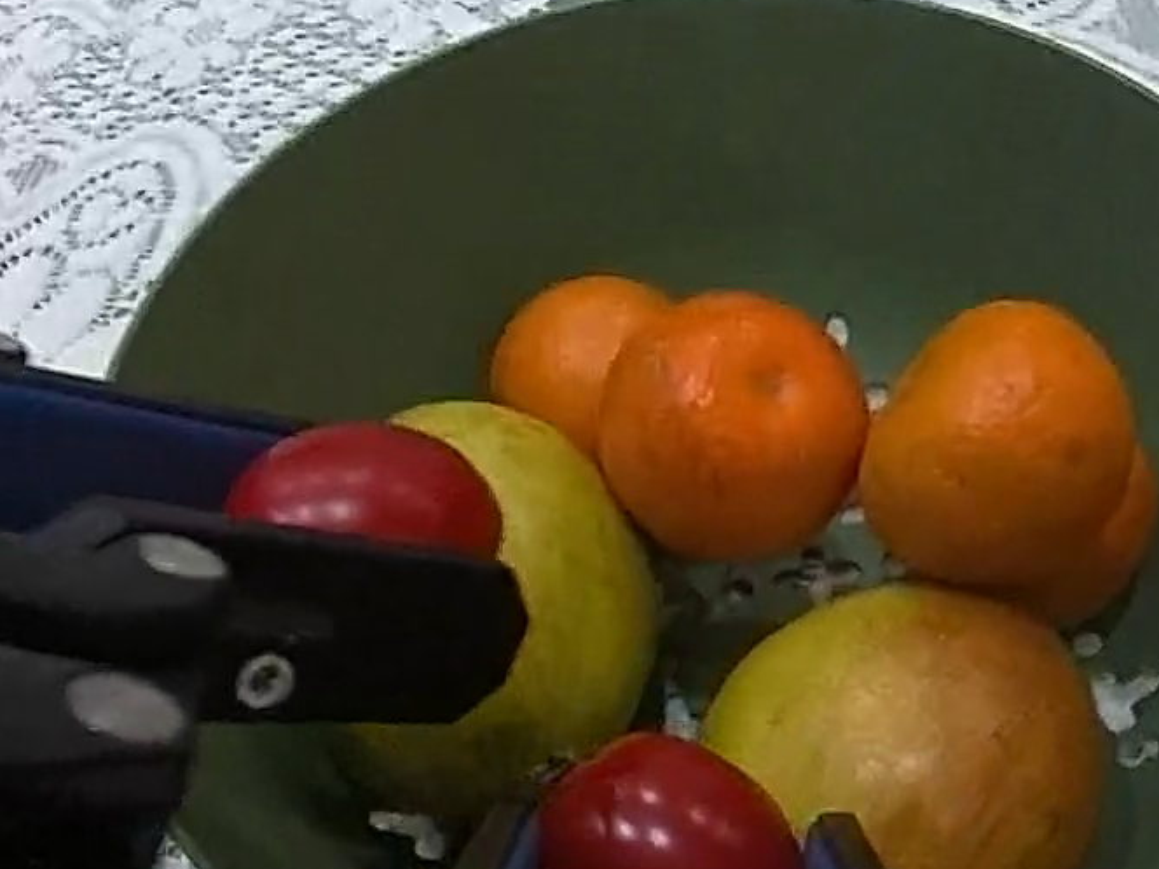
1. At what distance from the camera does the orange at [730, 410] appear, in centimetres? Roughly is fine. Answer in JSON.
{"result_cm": 20}
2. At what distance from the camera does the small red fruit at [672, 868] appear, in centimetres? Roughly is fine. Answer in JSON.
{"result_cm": 14}
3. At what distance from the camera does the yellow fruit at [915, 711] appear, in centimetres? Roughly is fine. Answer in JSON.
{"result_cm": 18}
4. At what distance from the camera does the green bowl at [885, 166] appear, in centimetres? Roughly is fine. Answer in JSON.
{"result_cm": 25}
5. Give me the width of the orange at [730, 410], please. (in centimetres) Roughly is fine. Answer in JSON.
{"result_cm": 4}
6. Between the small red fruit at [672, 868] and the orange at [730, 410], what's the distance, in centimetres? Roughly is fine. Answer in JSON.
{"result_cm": 8}
